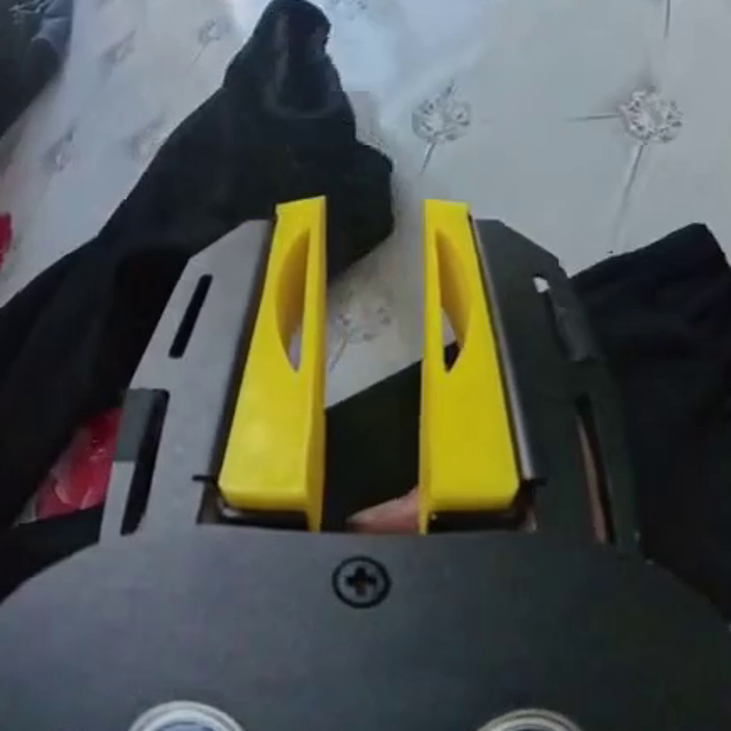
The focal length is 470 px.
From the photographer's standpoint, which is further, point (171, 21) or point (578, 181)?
point (171, 21)

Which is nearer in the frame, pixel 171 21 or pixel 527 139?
pixel 527 139

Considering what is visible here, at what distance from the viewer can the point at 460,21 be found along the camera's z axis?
0.27 m

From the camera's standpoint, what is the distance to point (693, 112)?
0.22 m

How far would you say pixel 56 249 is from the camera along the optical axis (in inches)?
14.58

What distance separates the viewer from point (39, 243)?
1.250 feet

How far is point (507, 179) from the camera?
0.25 meters

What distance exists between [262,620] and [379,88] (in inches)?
12.46

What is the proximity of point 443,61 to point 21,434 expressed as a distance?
423mm

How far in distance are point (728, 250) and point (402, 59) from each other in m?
0.24

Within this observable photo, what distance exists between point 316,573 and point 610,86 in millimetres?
306

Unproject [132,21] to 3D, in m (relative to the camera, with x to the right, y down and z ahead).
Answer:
(-0.261, -0.360, 0.380)

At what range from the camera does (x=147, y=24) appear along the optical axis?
37.0 centimetres

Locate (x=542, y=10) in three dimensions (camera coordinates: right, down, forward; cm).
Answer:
(13.1, -23.3, 25.0)

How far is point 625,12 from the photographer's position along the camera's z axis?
9.13 inches

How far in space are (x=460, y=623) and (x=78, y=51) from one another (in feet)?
2.06

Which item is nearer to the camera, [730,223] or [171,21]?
[730,223]

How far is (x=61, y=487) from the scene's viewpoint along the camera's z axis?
34.0 centimetres

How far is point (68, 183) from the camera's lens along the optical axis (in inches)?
14.83

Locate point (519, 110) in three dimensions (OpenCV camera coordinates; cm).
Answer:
(9.9, -15.1, 25.4)

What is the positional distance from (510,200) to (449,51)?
12.1 cm
